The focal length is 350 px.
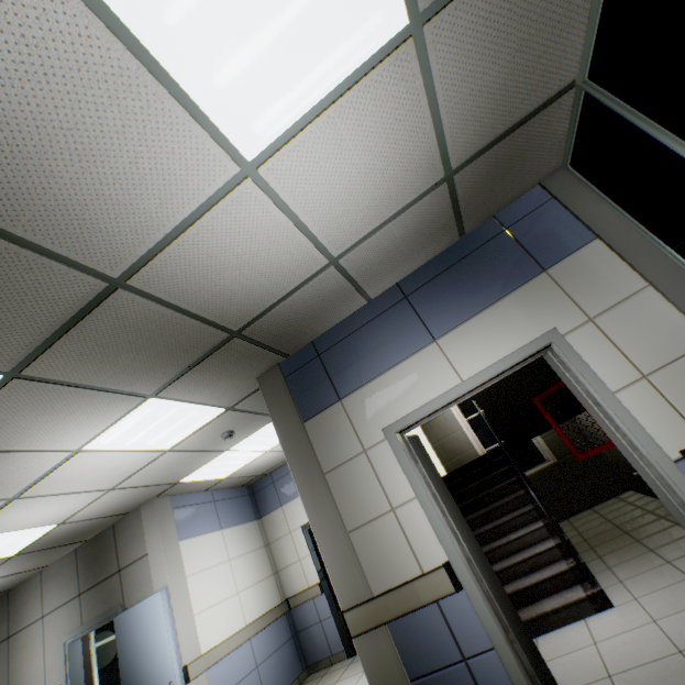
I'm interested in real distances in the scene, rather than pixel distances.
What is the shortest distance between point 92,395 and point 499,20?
3.52m

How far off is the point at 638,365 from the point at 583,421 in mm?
5522

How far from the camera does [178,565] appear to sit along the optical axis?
5.07 metres

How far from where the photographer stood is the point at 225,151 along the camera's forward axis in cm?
170

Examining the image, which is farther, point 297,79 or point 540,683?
point 540,683

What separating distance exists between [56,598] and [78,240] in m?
6.91

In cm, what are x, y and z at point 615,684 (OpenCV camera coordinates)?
(189, 237, 242)

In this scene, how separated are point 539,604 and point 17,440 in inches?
202

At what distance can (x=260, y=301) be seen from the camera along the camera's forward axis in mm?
2690

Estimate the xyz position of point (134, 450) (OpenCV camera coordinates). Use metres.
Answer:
(-2.27, 1.18, 3.84)

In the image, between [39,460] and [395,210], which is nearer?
[395,210]

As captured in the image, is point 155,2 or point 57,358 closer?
point 155,2

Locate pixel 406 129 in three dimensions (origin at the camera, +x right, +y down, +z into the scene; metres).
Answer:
(0.36, -1.21, 2.01)

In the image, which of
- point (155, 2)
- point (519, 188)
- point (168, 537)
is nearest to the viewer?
point (155, 2)

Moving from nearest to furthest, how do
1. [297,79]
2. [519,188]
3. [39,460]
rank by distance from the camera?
[297,79], [519,188], [39,460]

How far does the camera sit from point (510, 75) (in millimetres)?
2012

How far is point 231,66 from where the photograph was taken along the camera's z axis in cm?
143

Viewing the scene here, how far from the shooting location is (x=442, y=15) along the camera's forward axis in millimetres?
1609

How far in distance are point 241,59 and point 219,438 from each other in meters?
4.10

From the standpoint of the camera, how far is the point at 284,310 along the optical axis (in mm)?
2912

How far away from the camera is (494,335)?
282 centimetres

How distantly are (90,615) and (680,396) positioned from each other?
25.1 feet

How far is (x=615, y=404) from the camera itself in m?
2.34
